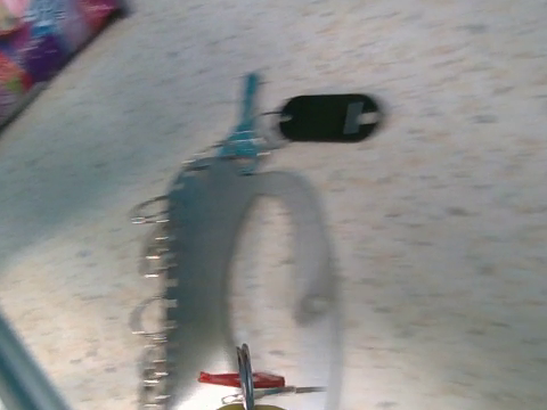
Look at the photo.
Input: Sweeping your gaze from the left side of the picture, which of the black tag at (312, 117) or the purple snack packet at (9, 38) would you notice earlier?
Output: the purple snack packet
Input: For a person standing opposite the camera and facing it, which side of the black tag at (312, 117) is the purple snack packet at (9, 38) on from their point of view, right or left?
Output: right
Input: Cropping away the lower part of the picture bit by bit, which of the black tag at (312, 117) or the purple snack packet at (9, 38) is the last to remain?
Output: the purple snack packet
